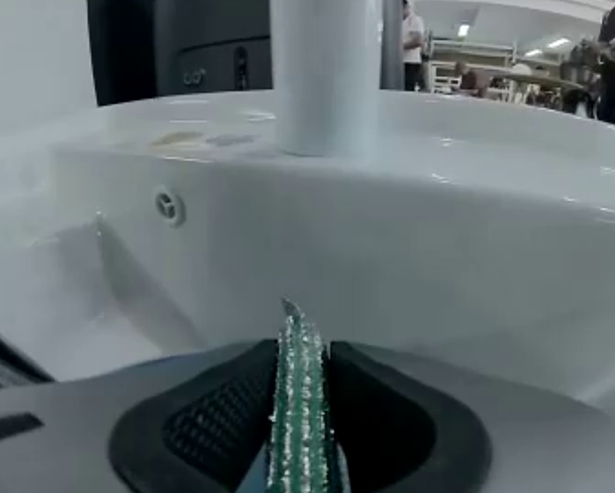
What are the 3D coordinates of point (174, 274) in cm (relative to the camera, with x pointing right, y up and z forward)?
(-9.7, -2.2, 19.0)

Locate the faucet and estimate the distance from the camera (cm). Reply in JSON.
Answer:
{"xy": [327, 28], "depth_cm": 9.4}

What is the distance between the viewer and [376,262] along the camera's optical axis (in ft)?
0.391

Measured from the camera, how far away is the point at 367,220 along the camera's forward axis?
0.378 ft

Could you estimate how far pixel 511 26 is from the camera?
3217mm

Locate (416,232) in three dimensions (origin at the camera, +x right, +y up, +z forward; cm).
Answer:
(4.5, 0.5, 10.8)

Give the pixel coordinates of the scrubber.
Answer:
(300,482)

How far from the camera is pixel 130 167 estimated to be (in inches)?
6.89

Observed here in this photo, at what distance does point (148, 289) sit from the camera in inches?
8.31

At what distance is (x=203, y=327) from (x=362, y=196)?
15.2 cm

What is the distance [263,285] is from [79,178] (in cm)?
22.7

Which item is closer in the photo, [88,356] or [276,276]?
[276,276]

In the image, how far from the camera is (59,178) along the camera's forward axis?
9.61 inches

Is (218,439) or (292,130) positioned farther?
(292,130)

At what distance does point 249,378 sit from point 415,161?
11.1 cm

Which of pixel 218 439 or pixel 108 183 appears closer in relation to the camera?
pixel 218 439

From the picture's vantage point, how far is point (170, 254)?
0.183 metres

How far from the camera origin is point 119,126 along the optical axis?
26.7 centimetres

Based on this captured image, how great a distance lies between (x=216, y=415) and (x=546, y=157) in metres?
0.196
